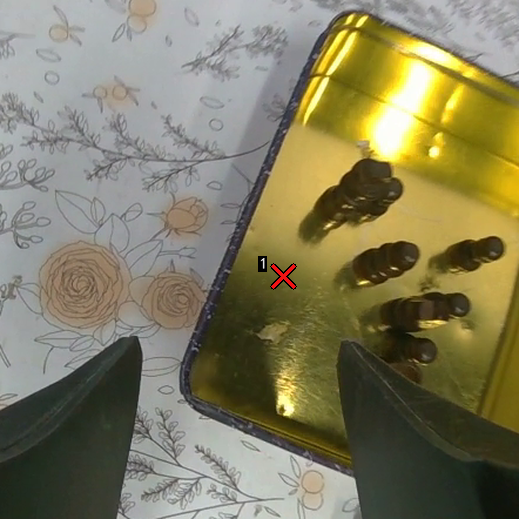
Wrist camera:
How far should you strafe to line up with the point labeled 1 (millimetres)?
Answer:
Right by 18 mm
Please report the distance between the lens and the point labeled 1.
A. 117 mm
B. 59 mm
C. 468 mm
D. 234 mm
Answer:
D. 234 mm
